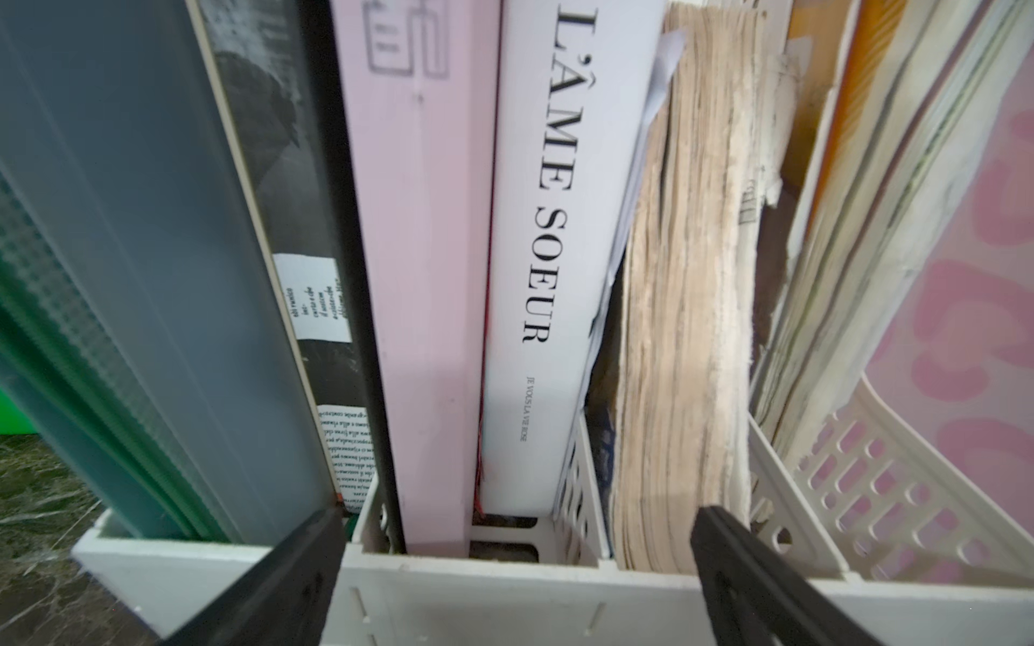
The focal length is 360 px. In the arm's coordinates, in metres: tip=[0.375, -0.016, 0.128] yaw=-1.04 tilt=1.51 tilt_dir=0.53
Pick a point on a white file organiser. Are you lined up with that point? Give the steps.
White file organiser: pixel (503, 592)
Spot straight below the gripper: (509, 591)
Error right in the picture ≈ -0.001 m
Error up in the picture ≈ 0.004 m
Picture right, in the arm's axes = (cos(yaw), sin(yaw)) = (cos(-1.04), sin(-1.04)) = (0.506, -0.862)
Picture up, in the arm's axes = (-sin(yaw), cos(yaw)) = (0.862, 0.506)
Move = error right × picture right + error up × picture up = -0.001 × (0.506, -0.862) + 0.004 × (0.862, 0.506) = (0.003, 0.003) m
Goal = tip + move = (0.375, -0.016) + (0.003, 0.003) = (0.378, -0.013) m
Distance to move = √(0.003² + 0.003²) = 0.004 m
Lined up (within 0.02 m)? 0.004 < 0.02, so yes
